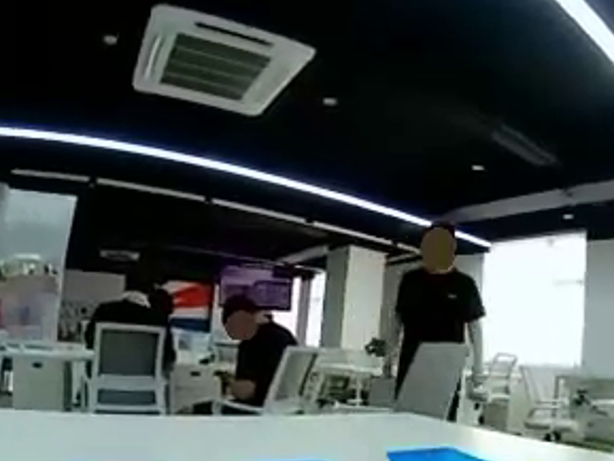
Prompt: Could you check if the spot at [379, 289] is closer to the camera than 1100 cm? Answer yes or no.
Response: Yes.

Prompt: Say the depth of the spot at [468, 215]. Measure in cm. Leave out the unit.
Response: 456

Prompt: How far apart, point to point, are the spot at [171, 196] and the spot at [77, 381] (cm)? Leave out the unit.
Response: 266

